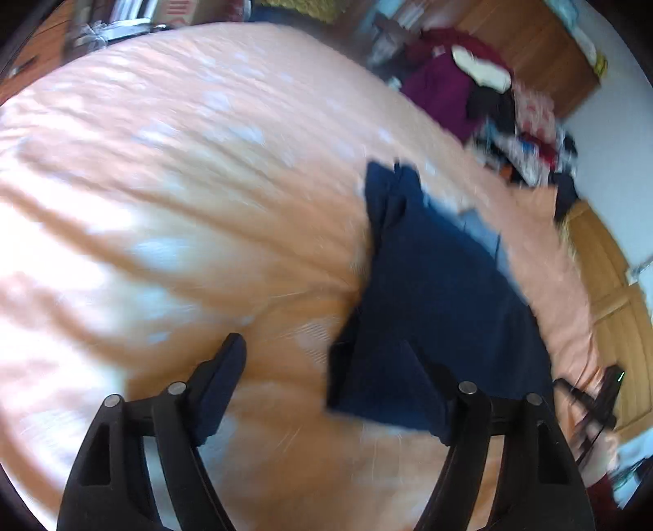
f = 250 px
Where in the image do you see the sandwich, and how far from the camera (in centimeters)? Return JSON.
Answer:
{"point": null, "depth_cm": null}
